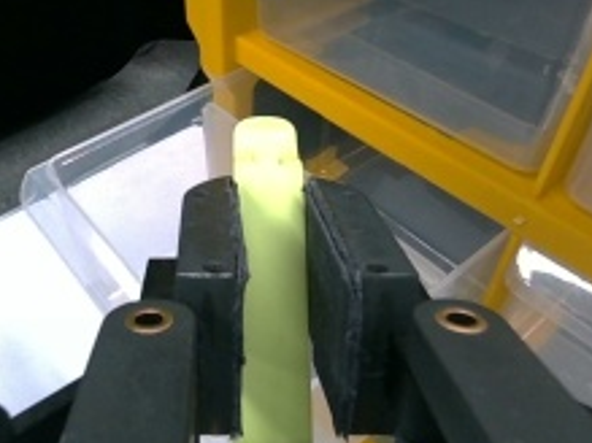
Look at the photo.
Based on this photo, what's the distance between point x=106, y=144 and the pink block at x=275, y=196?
This photo doesn't show any pink block.
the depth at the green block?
4 in, roughly.
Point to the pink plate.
I can't see the pink plate here.
